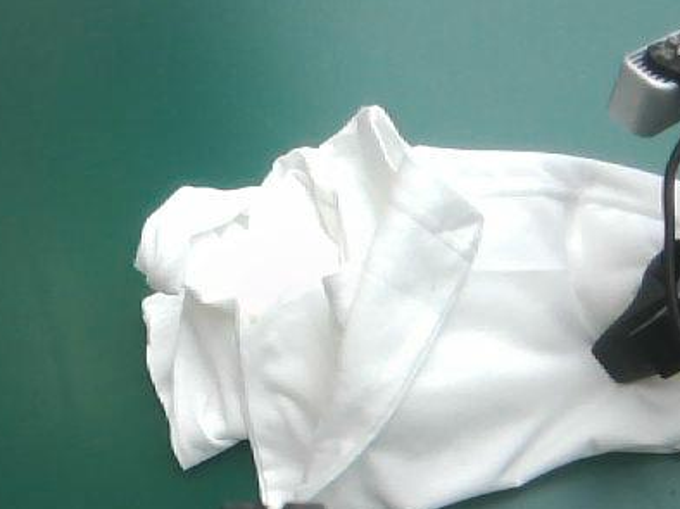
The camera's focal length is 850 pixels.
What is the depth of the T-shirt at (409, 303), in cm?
44.2
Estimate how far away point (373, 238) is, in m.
0.431
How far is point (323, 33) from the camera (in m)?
0.551
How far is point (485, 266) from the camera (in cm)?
44.9
